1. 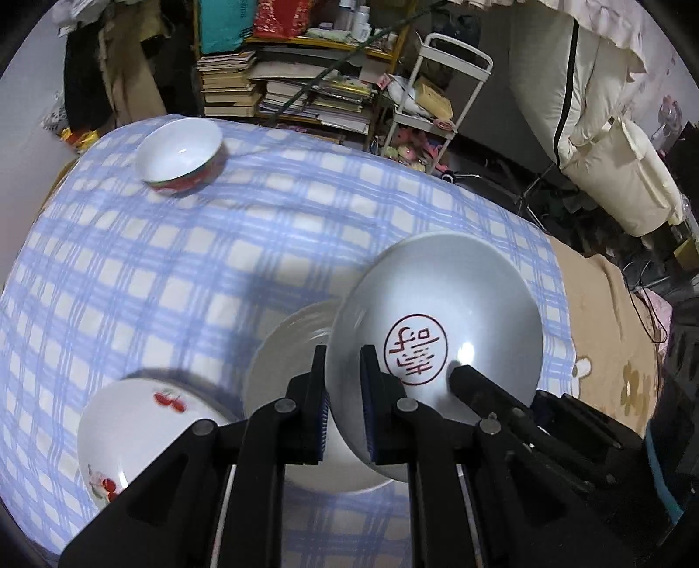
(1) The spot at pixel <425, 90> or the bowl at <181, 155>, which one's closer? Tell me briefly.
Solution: the bowl at <181, 155>
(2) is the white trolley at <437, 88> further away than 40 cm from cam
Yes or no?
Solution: yes
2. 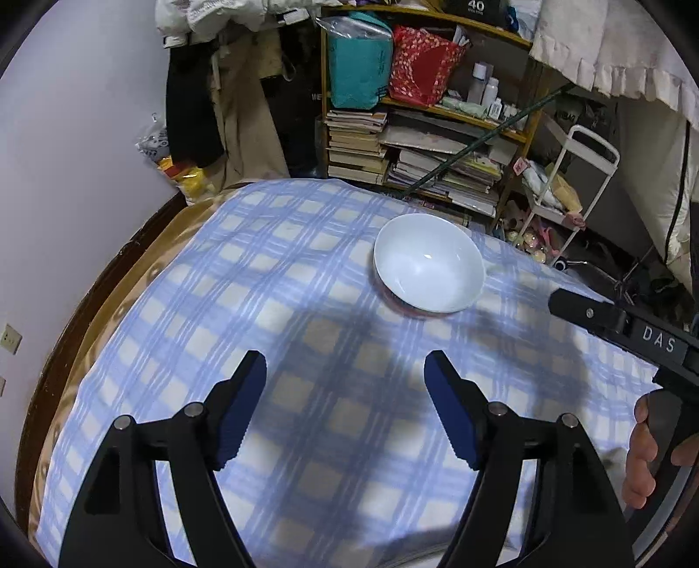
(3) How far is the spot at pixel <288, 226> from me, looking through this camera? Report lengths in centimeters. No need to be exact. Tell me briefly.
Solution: About 32 cm from the camera.
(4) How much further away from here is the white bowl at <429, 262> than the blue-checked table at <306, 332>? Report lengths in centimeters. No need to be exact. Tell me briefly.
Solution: 4 cm.
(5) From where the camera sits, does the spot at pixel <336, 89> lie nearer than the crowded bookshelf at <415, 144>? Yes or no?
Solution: yes
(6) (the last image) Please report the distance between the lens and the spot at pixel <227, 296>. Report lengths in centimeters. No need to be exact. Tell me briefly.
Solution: Roughly 26 cm from the viewpoint.
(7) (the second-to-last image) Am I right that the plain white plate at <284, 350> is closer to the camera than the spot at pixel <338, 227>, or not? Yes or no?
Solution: yes
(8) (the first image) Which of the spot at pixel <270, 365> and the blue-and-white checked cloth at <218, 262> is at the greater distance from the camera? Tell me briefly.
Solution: The more distant is the blue-and-white checked cloth at <218, 262>.
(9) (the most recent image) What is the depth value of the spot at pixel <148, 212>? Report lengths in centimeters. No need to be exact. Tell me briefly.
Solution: Close to 84 cm.
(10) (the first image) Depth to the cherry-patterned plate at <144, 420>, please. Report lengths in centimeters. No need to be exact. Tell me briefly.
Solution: Estimated at 16 cm.
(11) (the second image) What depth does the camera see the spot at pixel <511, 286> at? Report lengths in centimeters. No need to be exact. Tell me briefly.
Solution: That's 28 cm.
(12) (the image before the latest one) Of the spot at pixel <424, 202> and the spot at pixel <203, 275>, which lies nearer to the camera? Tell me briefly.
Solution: The spot at pixel <203, 275>, I think.
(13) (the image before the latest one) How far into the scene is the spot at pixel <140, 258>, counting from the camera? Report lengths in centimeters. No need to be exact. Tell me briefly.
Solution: The camera is 22 cm from the spot at pixel <140, 258>.
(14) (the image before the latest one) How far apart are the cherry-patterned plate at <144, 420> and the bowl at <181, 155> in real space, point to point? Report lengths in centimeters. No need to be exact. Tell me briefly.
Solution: Best guess: 30 cm.
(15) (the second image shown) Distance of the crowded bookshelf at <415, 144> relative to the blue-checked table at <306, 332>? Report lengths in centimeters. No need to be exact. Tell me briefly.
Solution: 80 cm
